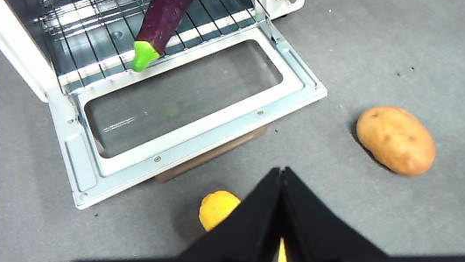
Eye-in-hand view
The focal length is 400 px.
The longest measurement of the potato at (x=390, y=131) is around 9.0cm.
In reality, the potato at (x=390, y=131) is 6.3cm wide.
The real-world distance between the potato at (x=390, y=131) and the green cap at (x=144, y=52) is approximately 27.8cm.
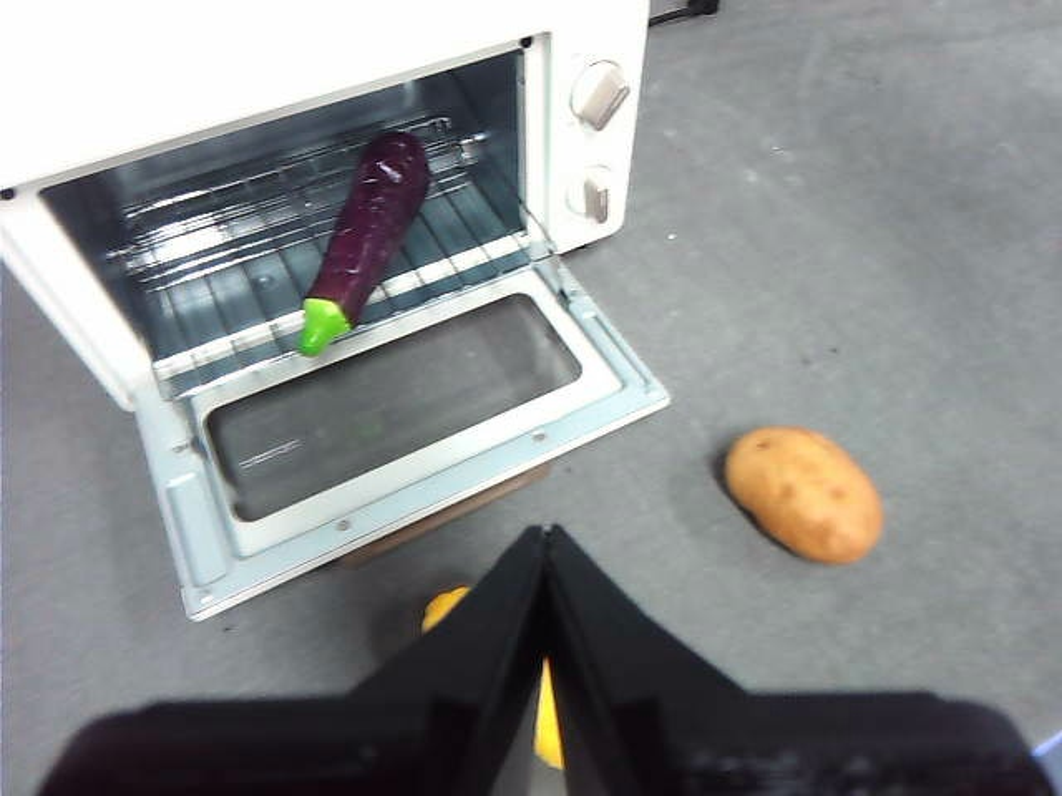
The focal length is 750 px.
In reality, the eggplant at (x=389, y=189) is 3.7cm wide.
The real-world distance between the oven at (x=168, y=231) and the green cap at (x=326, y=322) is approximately 20.4cm.
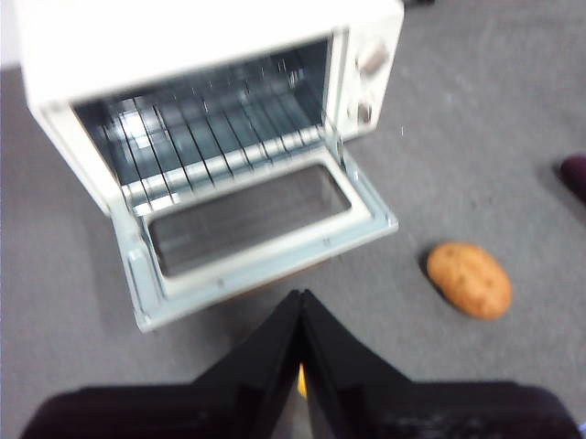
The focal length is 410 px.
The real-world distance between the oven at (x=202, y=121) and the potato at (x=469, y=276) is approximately 38.4cm.
